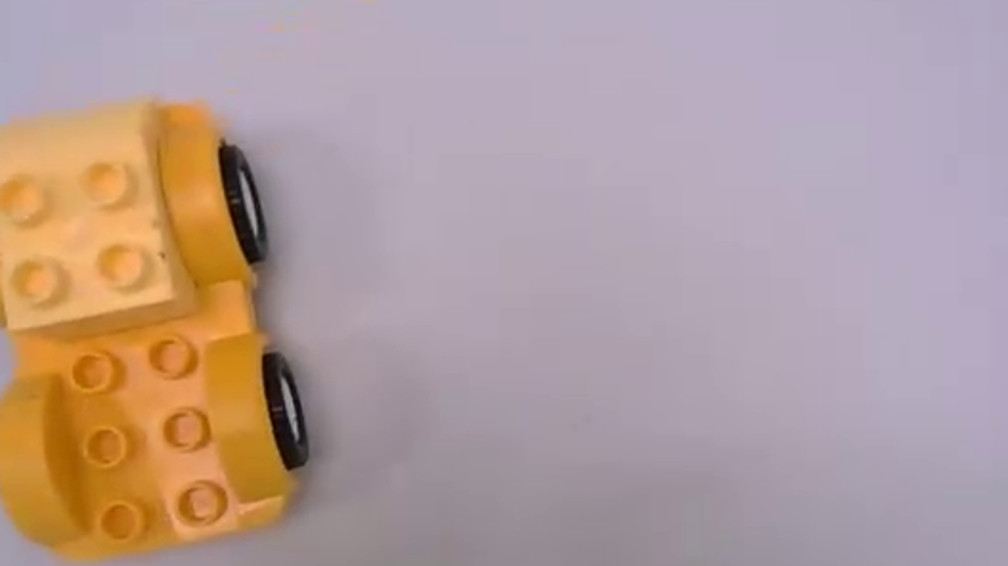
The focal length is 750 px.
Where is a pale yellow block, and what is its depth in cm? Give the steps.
Pixel: (83, 239)
Edges: (65, 115), (104, 331)
Size in the image = sqrt((104 - 65)^2 + (331 - 115)^2) = 219 px
Actual size ≈ 4.4 cm
Distance from the camera = focal length * actual size / size in the image = 750 * 4.4 / 219 = 15.1 cm
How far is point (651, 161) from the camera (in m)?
0.192
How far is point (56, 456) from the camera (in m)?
0.149
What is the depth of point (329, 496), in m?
0.181
